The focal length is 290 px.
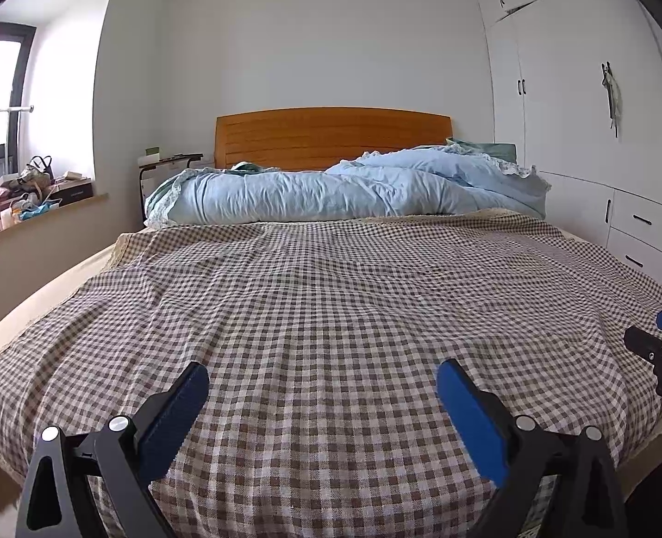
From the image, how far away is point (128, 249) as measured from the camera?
0.551m

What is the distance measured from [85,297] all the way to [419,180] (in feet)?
2.821

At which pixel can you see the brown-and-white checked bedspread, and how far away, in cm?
[325,307], 34.3 cm

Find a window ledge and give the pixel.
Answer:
(41, 224)

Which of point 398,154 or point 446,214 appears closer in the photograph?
point 446,214

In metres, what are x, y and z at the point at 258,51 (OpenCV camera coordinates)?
(-0.516, -1.630, 1.618)

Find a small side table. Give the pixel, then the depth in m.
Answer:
[170,161], 1.514 m

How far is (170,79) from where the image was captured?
1.602m

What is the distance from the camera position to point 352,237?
69.6 centimetres

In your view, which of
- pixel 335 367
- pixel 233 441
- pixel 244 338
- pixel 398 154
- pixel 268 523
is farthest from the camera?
pixel 398 154

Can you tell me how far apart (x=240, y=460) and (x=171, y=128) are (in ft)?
7.584

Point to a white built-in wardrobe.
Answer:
(594,126)

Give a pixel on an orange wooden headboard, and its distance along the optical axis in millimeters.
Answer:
(332, 135), 1829 millimeters

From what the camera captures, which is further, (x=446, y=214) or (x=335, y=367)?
(x=446, y=214)

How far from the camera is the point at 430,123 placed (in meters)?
1.829

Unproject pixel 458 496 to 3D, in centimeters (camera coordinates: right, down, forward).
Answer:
(8.2, 14.0, 12.2)

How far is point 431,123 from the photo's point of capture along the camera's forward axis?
1.828 m

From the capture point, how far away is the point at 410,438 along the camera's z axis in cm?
16.9

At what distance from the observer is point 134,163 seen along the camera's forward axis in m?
1.516

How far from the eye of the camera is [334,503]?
12.7 cm

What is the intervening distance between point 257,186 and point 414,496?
87.0 cm

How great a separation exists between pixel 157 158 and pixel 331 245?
5.120 ft

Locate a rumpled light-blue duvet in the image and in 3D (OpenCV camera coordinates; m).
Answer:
(348,189), at (0.054, -0.239, 0.830)
